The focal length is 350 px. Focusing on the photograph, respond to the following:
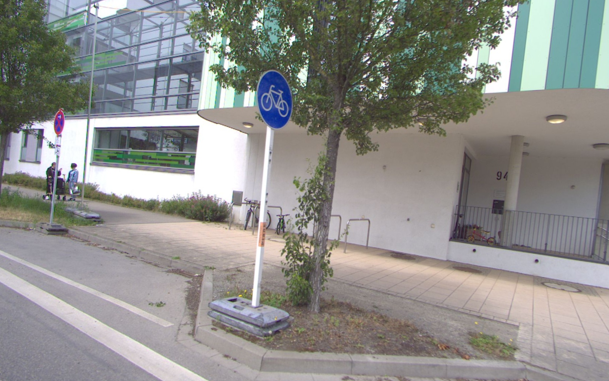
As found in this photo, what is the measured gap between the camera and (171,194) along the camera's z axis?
1714 cm

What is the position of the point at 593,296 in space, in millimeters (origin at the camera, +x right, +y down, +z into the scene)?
(6080, 2132, 7089)

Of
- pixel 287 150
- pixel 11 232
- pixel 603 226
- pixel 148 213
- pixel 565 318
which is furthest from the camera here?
pixel 148 213

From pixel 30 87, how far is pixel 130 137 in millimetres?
12798

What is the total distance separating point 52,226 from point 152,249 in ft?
10.2

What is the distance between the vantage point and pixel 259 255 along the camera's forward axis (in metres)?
8.19

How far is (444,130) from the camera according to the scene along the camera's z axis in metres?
4.87

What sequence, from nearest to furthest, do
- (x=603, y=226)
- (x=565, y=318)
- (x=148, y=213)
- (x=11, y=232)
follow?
(x=565, y=318) < (x=11, y=232) < (x=603, y=226) < (x=148, y=213)

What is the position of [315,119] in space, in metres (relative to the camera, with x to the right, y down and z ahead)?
(0.15, -0.91, 4.77)

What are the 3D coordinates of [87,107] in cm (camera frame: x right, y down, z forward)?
(-727, -267, 1229)

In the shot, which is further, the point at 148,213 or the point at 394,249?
the point at 148,213

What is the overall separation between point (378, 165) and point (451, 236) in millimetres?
3086

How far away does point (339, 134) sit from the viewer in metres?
4.32

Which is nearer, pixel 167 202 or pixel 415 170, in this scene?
pixel 415 170

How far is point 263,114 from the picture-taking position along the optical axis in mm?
3707

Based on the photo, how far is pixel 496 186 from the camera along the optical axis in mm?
12481

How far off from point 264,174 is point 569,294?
1030cm

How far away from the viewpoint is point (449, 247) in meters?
10.0

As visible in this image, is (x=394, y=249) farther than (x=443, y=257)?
Yes

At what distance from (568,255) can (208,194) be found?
13124 millimetres

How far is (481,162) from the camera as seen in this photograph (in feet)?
42.0

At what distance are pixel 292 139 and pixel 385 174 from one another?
12.7 feet

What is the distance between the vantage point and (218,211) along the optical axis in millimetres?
13648
